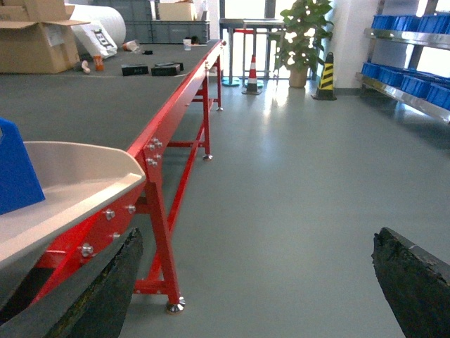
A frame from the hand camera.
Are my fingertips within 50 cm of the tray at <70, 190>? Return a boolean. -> True
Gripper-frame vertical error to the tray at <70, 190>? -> Down 9.5 cm
